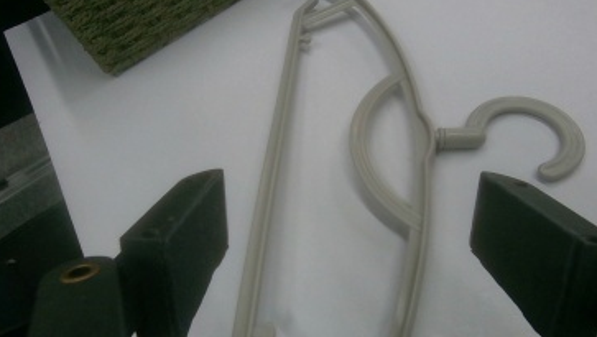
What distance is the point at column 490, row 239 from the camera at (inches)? 4 inches
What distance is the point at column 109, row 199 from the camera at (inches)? 10 inches
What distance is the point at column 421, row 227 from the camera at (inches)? 7 inches
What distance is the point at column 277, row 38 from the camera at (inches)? 13 inches
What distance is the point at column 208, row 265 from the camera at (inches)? 3 inches
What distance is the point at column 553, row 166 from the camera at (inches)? 8 inches
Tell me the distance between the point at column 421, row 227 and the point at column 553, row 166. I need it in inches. 3 inches
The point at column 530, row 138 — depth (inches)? 8 inches
